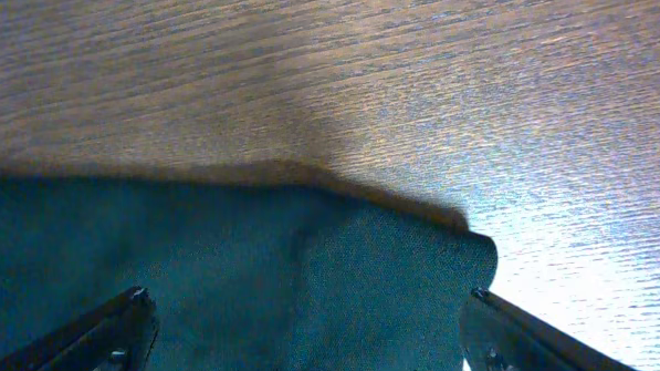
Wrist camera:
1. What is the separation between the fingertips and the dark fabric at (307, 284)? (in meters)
0.059
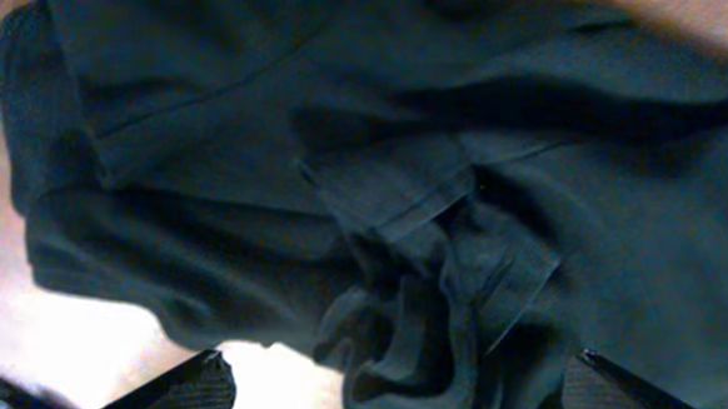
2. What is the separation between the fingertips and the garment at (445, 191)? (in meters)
0.083
